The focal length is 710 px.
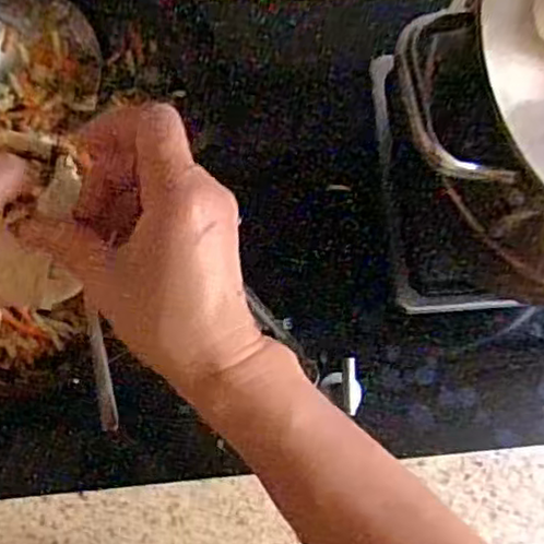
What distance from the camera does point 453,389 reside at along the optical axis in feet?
2.059

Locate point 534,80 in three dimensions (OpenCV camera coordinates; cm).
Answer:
(16.5, -11.6, 53.1)

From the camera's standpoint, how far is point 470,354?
2.082ft

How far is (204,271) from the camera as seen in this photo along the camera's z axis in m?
0.325

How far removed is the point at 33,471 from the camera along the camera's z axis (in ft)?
1.488

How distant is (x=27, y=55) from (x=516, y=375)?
18.28 inches

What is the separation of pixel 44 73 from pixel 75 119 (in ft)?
0.123

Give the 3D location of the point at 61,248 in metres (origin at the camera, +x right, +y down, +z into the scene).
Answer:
(-0.110, -0.011, 0.366)

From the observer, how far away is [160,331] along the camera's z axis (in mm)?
327

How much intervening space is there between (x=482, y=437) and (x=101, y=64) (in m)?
0.424

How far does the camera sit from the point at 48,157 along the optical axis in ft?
1.199

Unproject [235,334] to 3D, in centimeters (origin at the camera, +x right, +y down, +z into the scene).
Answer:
(-1.8, 3.1, 33.3)

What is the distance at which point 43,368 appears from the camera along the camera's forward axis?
44.7cm

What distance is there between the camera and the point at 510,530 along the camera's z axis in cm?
61.4

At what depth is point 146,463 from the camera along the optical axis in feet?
1.572

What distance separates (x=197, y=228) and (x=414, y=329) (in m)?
0.357

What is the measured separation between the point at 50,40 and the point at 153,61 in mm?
74

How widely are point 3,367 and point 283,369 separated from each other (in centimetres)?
20.1
